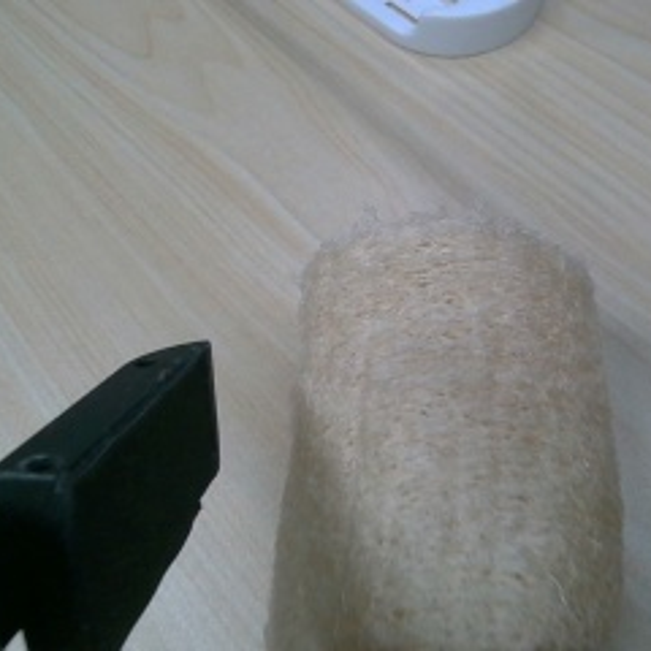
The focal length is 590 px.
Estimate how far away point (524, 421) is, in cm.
9.6
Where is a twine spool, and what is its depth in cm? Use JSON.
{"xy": [448, 549], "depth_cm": 8.4}
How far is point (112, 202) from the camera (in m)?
0.192
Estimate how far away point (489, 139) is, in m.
0.197
